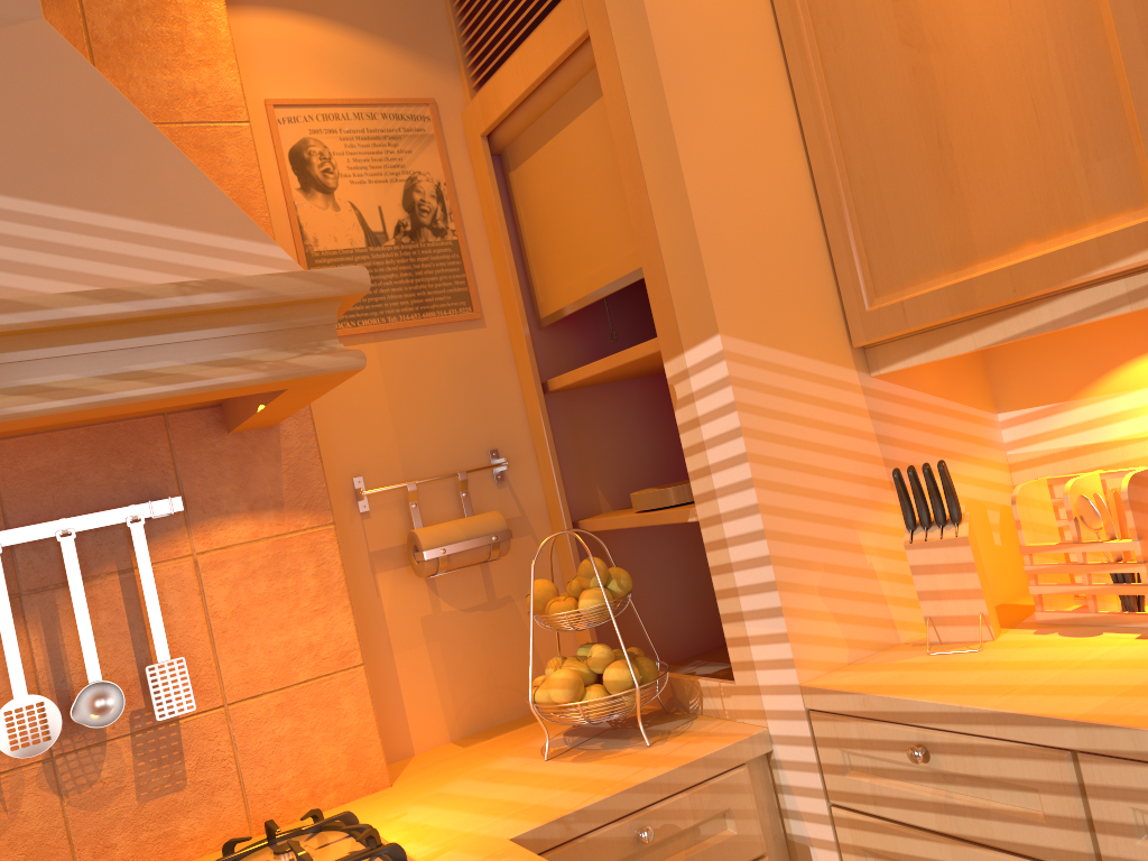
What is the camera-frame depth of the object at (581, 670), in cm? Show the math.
Edges: (565, 658), (596, 681)
Real span across the view ≈ 6.8 cm
Span in pixels = sqrt((596 - 565)^2 + (681 - 658)^2) = 39 px
Focal length ≈ 990 px
Distance from the camera = focal length * real span / span in pixels = 990 * 6.8 / 39 = 172.6 cm
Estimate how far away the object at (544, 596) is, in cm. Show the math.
Edges: (543, 578), (543, 614)
Real span across the view ≈ 6.6 cm
Span in pixels = 614 - 578 = 36 px
Distance from the camera = focal length * real span / span in pixels = 990 * 6.6 / 36 = 181.5 cm
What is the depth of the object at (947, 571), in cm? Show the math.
Edges: (963, 522), (993, 639)
Real span across the view ≈ 19.3 cm
Span in pixels = sqrt((993 - 963)^2 + (639 - 522)^2) = 121 px
Distance from the camera = focal length * real span / span in pixels = 990 * 19.3 / 121 = 157.9 cm
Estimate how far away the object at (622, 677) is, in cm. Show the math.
Edges: (607, 690), (639, 669)
Real span across the view ≈ 6.4 cm
Span in pixels = sqrt((639 - 607)^2 + (690 - 669)^2) = 38 px
Distance from the camera = focal length * real span / span in pixels = 990 * 6.4 / 38 = 166.7 cm
